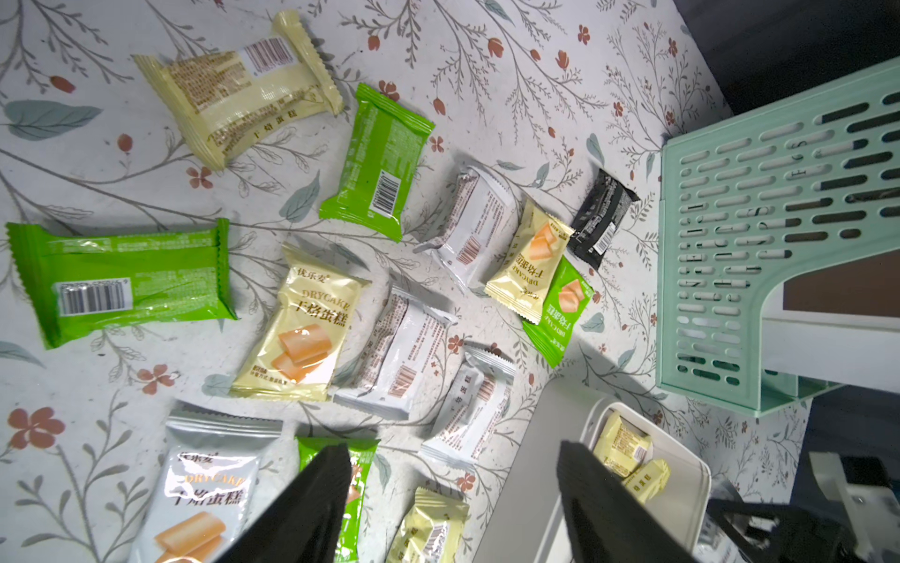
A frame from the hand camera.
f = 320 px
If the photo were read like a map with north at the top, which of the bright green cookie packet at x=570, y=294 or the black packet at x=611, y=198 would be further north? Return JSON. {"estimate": "the black packet"}
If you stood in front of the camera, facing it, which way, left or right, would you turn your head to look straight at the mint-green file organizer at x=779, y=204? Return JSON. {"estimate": "left"}
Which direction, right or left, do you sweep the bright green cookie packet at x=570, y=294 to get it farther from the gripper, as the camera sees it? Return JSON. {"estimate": "right"}
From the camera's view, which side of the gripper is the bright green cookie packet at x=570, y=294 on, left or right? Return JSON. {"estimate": "right"}
